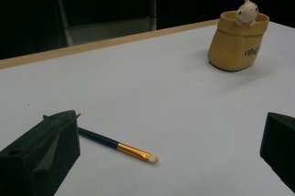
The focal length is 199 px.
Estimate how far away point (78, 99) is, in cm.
27.2
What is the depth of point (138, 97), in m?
0.277
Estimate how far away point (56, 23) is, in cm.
147.2
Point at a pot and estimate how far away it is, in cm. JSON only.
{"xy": [236, 43], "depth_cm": 29.9}
